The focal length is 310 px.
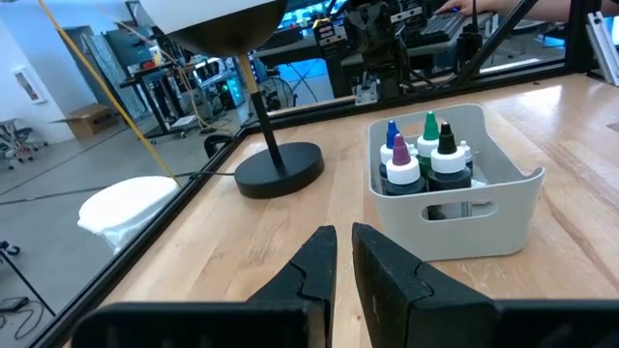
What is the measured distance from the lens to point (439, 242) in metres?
0.277

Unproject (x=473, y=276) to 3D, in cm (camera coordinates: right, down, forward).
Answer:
(13.9, 8.5, 26.8)

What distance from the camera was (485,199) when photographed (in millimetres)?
242

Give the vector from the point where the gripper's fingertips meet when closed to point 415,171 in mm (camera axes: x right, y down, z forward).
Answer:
(81, -24, 165)

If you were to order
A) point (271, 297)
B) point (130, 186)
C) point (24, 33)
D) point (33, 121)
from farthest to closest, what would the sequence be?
point (33, 121)
point (24, 33)
point (130, 186)
point (271, 297)

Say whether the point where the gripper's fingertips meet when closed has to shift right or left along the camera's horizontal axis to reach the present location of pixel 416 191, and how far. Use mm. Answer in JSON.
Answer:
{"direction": "right", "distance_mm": 82}

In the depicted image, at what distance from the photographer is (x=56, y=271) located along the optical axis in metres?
1.996

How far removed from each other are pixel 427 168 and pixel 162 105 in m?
4.455

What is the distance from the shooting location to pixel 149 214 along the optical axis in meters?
1.180

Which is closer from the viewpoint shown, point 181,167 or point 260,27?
point 260,27

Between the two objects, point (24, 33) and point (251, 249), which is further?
point (24, 33)

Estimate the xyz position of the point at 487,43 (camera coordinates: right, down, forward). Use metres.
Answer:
(0.367, -0.279, 0.647)

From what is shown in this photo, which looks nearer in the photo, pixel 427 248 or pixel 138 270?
pixel 427 248

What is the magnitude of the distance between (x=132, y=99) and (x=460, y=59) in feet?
15.607

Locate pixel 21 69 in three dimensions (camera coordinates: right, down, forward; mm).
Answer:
(-4193, -1572, 4488)

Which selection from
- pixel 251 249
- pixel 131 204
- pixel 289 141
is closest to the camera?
pixel 251 249

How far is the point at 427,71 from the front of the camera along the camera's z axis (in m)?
0.923

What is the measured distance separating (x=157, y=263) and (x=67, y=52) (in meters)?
6.176

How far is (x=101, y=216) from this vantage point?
3.933ft

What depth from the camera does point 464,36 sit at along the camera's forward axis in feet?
2.461

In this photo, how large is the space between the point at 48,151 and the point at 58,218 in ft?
11.911

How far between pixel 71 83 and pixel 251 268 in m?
6.186

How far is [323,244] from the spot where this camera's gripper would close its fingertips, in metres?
0.023

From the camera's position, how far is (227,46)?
401 millimetres

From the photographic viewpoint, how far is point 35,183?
393.2 cm

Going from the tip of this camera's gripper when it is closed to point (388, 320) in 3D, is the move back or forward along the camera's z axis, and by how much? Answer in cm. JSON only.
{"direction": "back", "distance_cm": 3.8}

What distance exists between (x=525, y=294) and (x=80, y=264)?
8.053 ft
